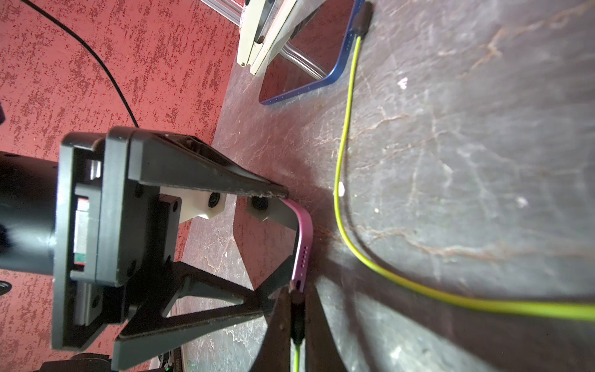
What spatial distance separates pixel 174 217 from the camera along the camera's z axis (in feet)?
0.499

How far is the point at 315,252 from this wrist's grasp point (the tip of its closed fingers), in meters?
0.035

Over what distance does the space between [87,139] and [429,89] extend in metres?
0.151

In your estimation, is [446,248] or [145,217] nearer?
[446,248]

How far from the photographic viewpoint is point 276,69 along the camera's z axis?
23.7 cm

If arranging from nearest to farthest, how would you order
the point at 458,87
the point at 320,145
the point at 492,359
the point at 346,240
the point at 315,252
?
the point at 492,359 < the point at 458,87 < the point at 346,240 < the point at 315,252 < the point at 320,145

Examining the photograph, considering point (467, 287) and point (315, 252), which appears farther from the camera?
point (315, 252)

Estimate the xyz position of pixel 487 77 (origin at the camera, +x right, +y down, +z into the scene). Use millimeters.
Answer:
(69, -34, 74)

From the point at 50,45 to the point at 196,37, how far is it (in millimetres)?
304

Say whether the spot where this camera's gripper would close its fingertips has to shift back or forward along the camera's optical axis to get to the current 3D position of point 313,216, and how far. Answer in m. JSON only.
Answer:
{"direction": "forward", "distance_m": 0.041}

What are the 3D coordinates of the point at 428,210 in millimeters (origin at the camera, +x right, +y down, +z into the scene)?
(51, 10, 80)

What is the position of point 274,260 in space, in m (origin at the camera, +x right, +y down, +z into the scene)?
(-0.013, 0.050, 0.142)

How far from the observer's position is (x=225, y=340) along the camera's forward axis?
0.661ft

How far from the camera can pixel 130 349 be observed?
105 millimetres

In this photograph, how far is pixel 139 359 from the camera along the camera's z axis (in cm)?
10.8

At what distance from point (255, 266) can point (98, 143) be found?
124 millimetres

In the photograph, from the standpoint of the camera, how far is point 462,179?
0.073 m

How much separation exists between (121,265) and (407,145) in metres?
0.142

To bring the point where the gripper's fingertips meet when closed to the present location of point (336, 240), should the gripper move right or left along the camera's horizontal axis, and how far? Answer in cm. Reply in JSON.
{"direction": "right", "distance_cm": 2.3}

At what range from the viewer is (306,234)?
0.372ft

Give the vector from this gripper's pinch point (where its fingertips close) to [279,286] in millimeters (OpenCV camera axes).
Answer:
(-10, 8, 30)

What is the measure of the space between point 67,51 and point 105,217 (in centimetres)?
61.4

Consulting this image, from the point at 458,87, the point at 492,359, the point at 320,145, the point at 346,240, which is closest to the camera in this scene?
the point at 492,359

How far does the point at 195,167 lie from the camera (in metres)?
0.101

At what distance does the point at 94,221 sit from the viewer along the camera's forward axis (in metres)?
0.093

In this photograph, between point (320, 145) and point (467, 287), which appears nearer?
point (467, 287)

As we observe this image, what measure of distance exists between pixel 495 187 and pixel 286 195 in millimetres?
95
